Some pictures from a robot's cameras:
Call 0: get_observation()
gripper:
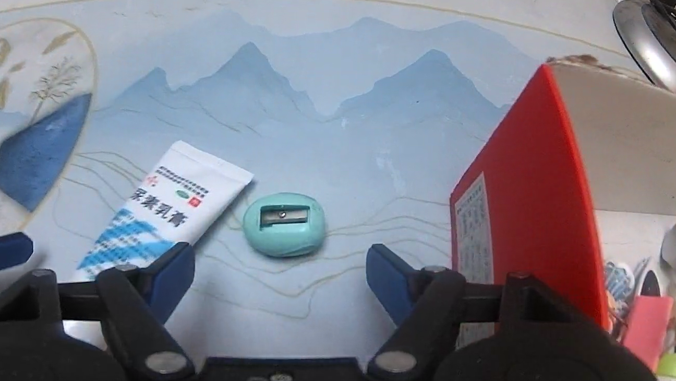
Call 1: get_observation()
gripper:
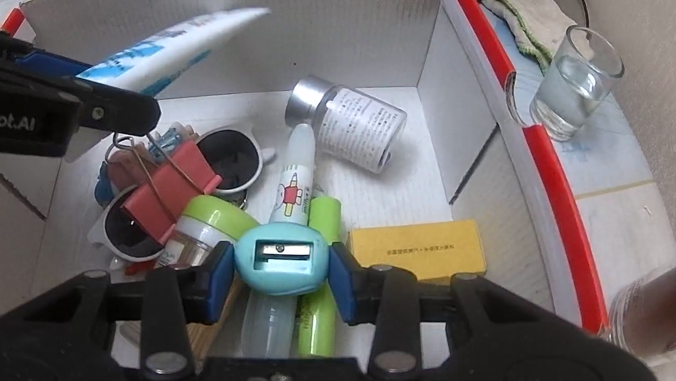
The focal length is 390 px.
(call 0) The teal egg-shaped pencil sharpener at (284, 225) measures four centimetres across.
